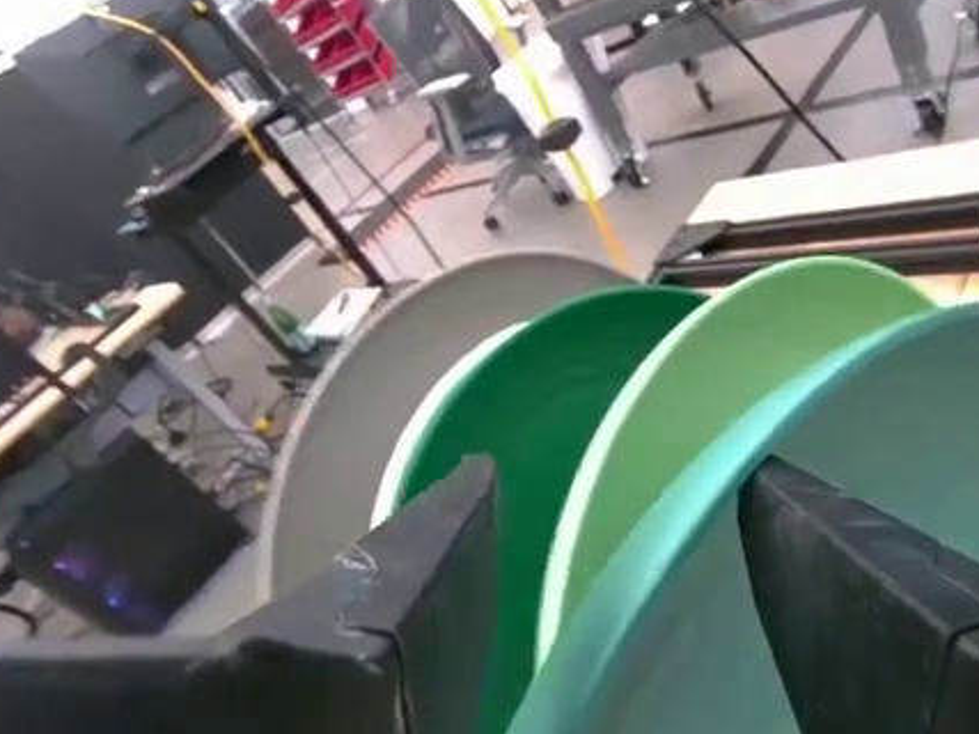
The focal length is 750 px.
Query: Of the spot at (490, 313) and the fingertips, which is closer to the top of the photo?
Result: The spot at (490, 313) is closer to the top edge than the fingertips.
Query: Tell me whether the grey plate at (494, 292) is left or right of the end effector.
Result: The grey plate at (494, 292)? left.
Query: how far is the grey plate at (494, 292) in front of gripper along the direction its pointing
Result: The grey plate at (494, 292): 8.6 inches.
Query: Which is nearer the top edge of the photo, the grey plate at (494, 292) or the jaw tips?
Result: The grey plate at (494, 292) is nearer the top of the photo than the jaw tips.
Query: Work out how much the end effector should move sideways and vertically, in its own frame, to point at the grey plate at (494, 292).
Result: Shift 1.5 inches left and 1.0 inches down.
